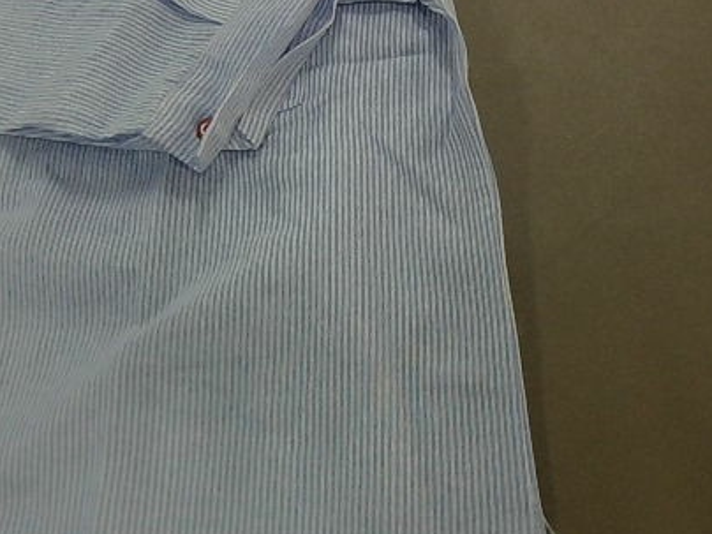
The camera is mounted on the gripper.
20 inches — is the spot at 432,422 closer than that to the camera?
yes
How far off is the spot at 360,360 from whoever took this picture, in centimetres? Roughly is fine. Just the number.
30
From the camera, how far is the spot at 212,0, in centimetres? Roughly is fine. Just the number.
39
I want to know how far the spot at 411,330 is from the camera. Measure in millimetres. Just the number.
307
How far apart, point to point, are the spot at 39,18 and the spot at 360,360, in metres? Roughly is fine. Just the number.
0.24
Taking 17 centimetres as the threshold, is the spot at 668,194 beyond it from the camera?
yes
